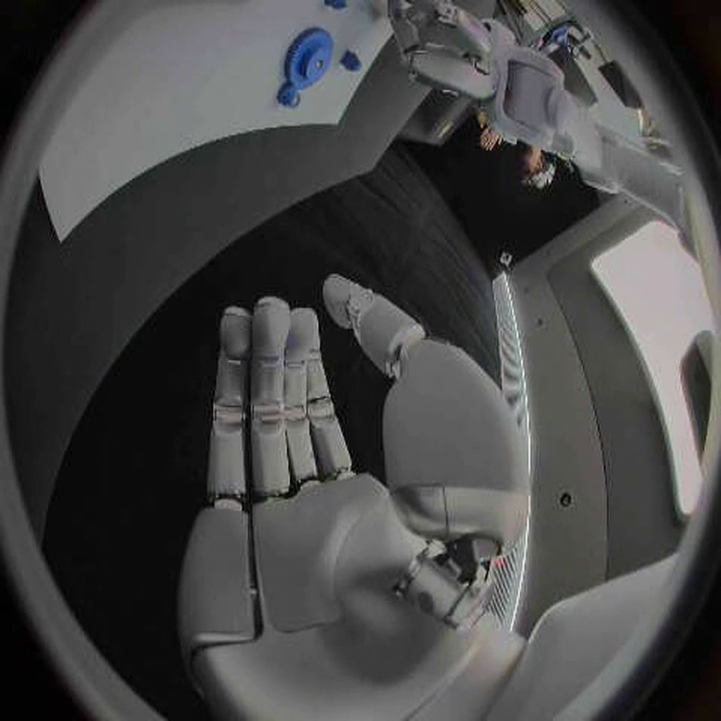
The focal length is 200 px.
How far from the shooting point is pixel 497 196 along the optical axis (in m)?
1.961

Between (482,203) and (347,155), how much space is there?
2.759m

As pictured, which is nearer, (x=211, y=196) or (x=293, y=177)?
(x=211, y=196)

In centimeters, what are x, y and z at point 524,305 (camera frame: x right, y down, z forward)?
(226.8, -57.3, 209.5)

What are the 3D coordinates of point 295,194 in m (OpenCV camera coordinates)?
(-0.125, -0.276, 0.358)

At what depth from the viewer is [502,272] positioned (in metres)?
2.582

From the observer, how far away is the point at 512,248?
2.291m

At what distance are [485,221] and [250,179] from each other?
3.147 metres

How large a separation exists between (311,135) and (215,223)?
0.188m

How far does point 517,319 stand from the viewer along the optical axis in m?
2.173

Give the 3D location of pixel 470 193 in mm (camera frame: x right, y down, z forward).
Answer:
(1541, -1772, 2080)

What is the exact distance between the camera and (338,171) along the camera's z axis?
0.452 metres

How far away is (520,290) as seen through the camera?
221.5 centimetres

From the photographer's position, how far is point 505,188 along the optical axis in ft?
6.081

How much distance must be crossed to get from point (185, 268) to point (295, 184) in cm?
23.9

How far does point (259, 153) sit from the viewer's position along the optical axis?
188 millimetres

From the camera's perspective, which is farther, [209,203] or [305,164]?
[305,164]

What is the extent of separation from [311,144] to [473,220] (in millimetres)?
2956

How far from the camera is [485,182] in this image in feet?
6.294

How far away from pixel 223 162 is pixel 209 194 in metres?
0.034

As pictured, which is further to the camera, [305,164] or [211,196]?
[305,164]
